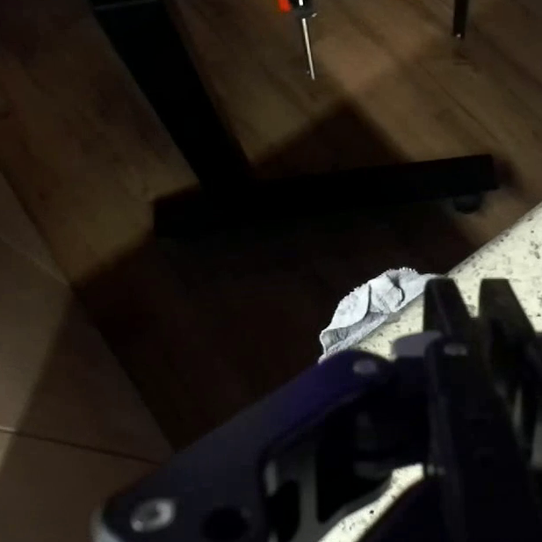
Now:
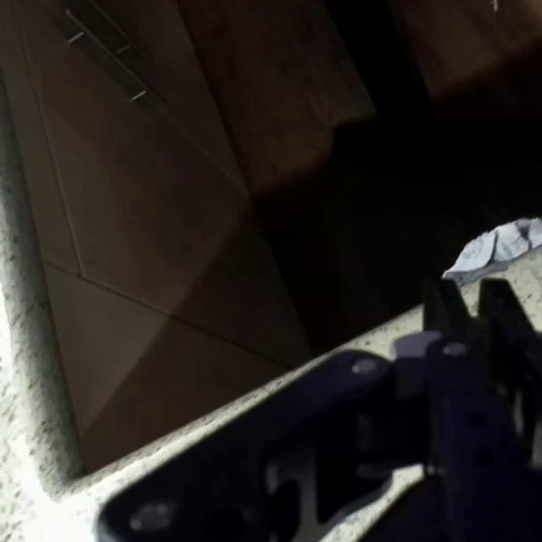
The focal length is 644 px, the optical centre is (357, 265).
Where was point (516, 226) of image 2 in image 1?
[387, 277]
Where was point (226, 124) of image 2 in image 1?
[28, 212]
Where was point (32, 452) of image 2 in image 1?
out of view
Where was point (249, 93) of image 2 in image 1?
[52, 176]
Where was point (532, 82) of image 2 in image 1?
[341, 139]
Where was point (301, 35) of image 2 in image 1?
[102, 112]
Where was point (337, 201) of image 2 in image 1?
[168, 277]
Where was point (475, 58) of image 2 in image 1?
[284, 122]
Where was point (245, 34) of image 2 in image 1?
[37, 116]
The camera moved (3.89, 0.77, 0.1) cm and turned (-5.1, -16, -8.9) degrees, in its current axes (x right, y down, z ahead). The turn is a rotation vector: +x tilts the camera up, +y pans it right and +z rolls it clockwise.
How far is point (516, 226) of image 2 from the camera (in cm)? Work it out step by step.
Same point in image 1: (387, 277)
Lens distortion: small
With the camera's turn undone = (387, 277) rotated by (5.1, 16, 8.9) degrees = (576, 238)
Disparity in x = 576 - 516 = 60 px
Pixels from centre = 576 - 357 = 219 px
Depth = (focal length * move right - pixels from centre * move ahead) / disparity = (644 * 3.89 - 219 * 0.1) / 60 = (2505.16 - 21.9) / 60 = 2483.26 / 60 = 41.4 cm
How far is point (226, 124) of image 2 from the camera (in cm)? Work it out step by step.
Same point in image 1: (28, 212)
Lens distortion: small
With the camera's turn undone = (28, 212) rotated by (5.1, 16, 8.9) degrees = (243, 128)
Disparity in x = 243 - 226 = 17 px
Pixels from centre = 243 - 357 = -114 px
Depth = (focal length * move right - pixels from centre * move ahead) / disparity = (644 * 3.89 - (-114) * 0.1) / 17 = (2505.16 - (-11.4)) / 17 = 2516.56 / 17 = 148.0 cm
